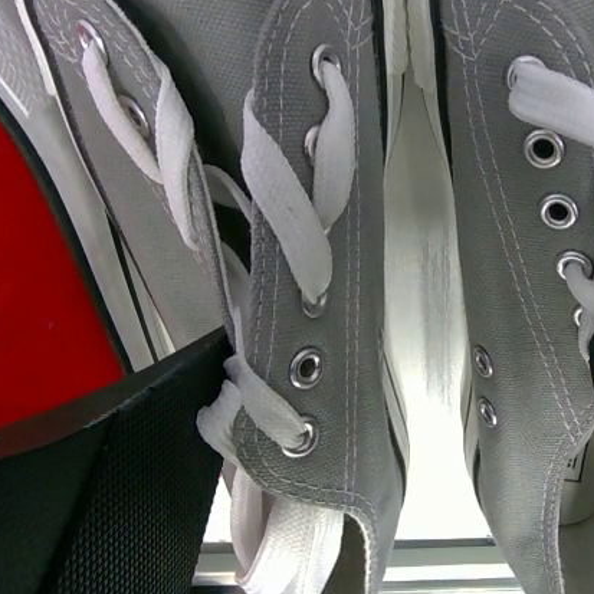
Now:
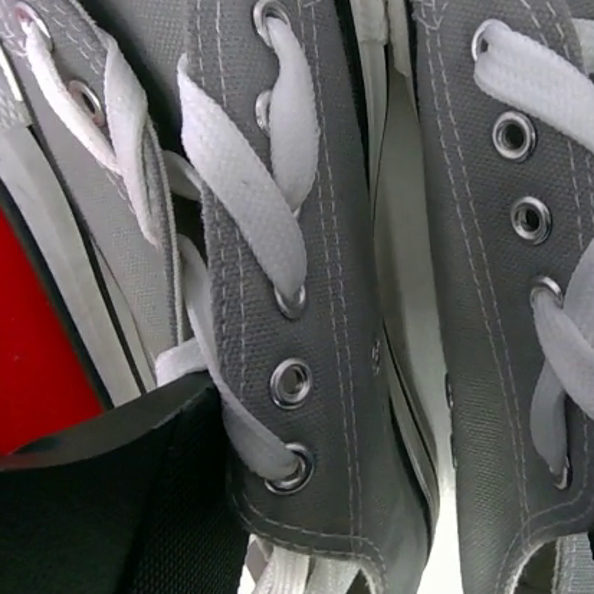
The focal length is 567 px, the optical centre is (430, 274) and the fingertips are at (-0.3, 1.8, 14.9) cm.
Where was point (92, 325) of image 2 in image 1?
[115, 295]
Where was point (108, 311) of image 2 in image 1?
[127, 282]
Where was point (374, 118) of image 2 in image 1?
[391, 134]
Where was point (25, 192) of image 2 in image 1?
[59, 168]
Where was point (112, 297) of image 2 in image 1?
[132, 272]
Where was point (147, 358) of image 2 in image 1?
[158, 326]
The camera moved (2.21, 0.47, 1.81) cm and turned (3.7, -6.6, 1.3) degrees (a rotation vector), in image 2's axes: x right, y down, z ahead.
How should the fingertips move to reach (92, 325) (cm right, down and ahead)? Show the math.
Match in image 1: (115, 295)
Lens distortion: small
Without the rotation = (115, 295) rotated by (-3.7, 6.6, -1.3) degrees = (195, 336)
Shift in x = 195 - 92 = 103 px
Pixels from centre = 195 - 430 = -235 px
Depth = (focal length × move right - pixels from centre × move ahead) / shift = (567 × 2.21 - (-235) × 1.81) / 103 = (1253.07 - (-425.35)) / 103 = 1678.42 / 103 = 16.3 cm
Right of the camera = (x - centre x) × depth / focal length = (92 - 430) × 16.3 / 567 = -9.7 cm
Down from the camera = (y - centre y) × depth / focal length = (325 - 274) × 16.3 / 567 = 1.5 cm
Offset = (right, down, depth) - fingertips = (-9.7, 1.5, 16.3) - (-0.3, 1.8, 14.9) = (-9.4, -0.3, 1.4) cm
If I closed now, would that point be between the fingertips? no
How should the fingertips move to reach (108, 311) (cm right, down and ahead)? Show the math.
Match in image 1: (127, 282)
Lens distortion: small
Without the rotation = (127, 282) rotated by (-3.7, 6.6, -1.3) degrees = (206, 323)
Shift in x = 206 - 108 = 98 px
Pixels from centre = 206 - 430 = -224 px
Depth = (focal length × move right - pixels from centre × move ahead) / shift = (567 × 2.21 - (-224) × 1.81) / 98 = (1253.07 - (-405.44)) / 98 = 1658.51 / 98 = 16.9 cm
Right of the camera = (x - centre x) × depth / focal length = (108 - 430) × 16.9 / 567 = -9.6 cm
Down from the camera = (y - centre y) × depth / focal length = (311 - 274) × 16.9 / 567 = 1.1 cm
Offset = (right, down, depth) - fingertips = (-9.6, 1.1, 16.9) - (-0.3, 1.8, 14.9) = (-9.3, -0.7, 2.0) cm
If I closed now, would that point be between the fingertips? no
